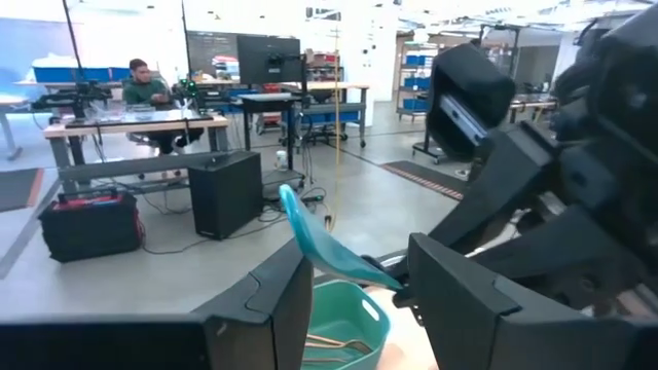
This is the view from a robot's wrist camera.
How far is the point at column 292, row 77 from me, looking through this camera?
342.1 centimeters.
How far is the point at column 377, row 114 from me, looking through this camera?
638.7 centimeters.
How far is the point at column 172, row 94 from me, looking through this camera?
335.9 centimeters.
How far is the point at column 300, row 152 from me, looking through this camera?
481.7 centimeters.
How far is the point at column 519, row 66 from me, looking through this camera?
508.1 centimeters.
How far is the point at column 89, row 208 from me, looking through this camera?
213.8 centimeters.
